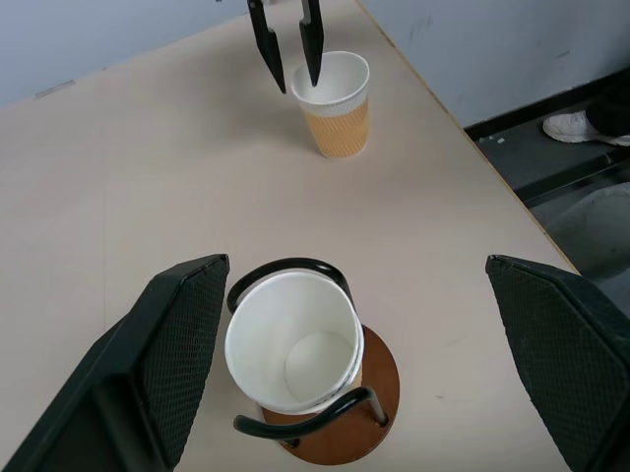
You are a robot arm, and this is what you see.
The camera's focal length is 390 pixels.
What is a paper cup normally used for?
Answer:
It is used for holding drinks.
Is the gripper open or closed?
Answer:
The gripper is open.
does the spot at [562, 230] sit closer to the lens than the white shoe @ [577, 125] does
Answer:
yes
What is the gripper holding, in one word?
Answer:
Nothing
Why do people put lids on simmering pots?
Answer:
A lid keeps heat and moisture in so food cooks faster.
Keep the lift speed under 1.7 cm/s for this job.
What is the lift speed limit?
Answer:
1.7 cm/s
